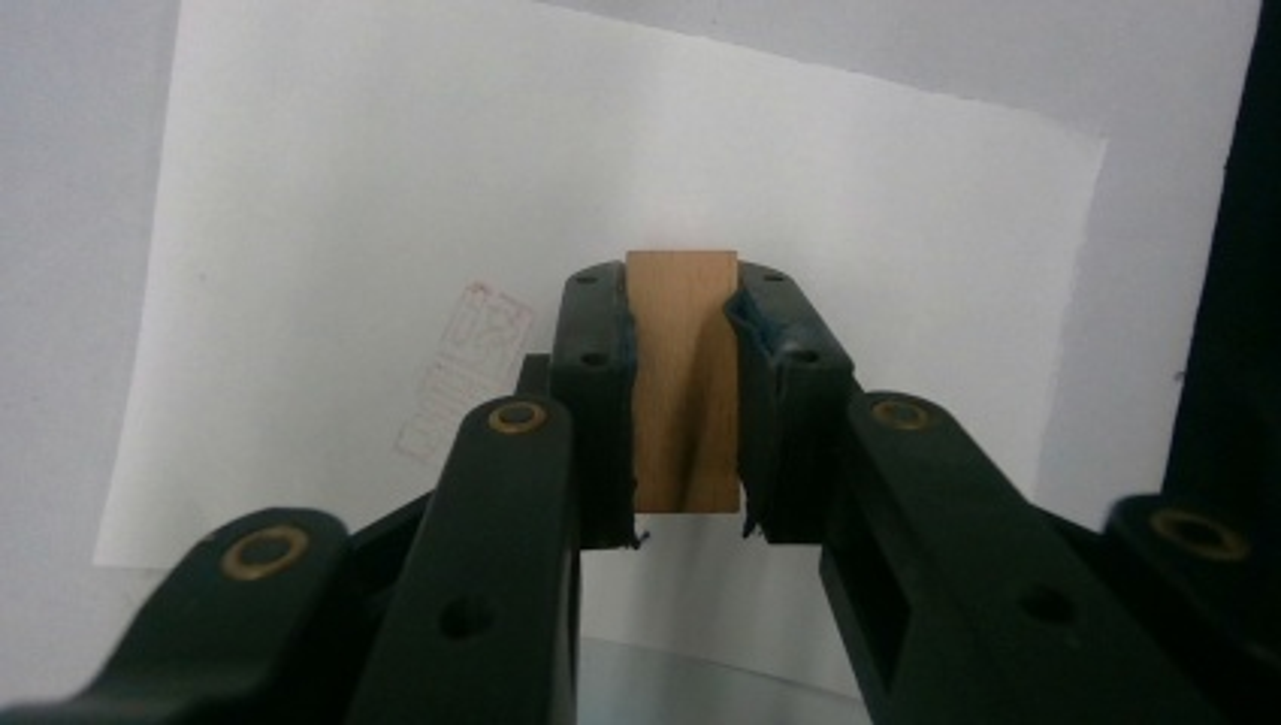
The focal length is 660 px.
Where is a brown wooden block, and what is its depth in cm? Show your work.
Position in the image: (681, 282)
Endpoints: (681, 251), (684, 511)
Apparent size = sqrt((684 - 681)^2 + (511 - 251)^2) = 260 px
Actual size ≈ 3.9 cm
Distance = focal length * actual size / apparent size = 660 * 3.9 / 260 = 9.9 cm
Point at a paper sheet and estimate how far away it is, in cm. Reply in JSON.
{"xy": [421, 146], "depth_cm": 10.9}
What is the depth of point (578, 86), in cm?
10.9
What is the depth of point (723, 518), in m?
0.111
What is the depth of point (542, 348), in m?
0.111
